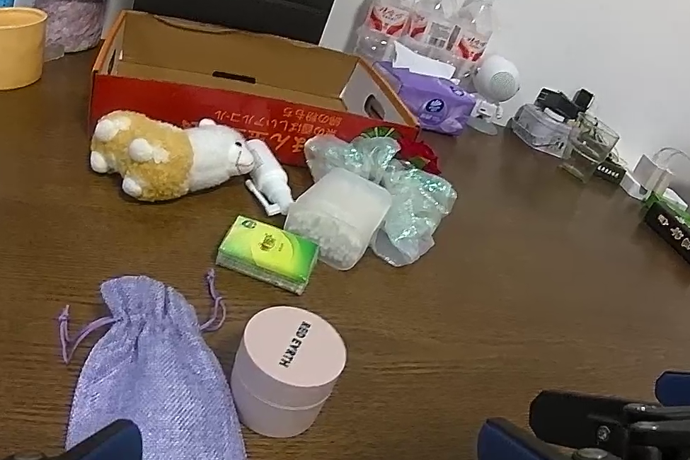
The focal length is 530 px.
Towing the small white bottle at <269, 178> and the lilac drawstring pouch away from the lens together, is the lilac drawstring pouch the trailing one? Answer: Yes.
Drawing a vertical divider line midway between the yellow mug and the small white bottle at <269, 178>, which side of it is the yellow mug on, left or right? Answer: Left.
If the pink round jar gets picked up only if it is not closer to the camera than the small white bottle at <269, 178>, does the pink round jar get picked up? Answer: No.
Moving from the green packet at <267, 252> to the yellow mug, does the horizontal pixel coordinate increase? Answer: No.
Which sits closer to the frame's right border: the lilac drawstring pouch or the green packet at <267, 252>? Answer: The green packet.
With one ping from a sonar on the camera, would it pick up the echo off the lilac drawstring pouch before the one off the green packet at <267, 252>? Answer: Yes.
